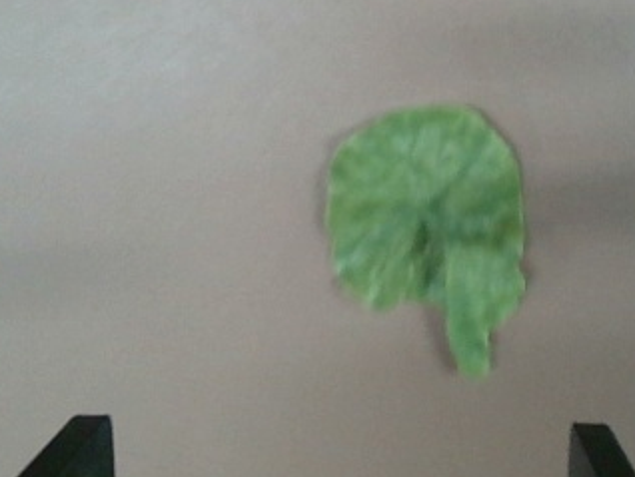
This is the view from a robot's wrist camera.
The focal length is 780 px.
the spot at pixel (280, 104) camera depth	40 cm
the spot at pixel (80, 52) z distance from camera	40 cm
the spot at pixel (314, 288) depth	42 cm
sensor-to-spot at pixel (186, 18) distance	39 cm
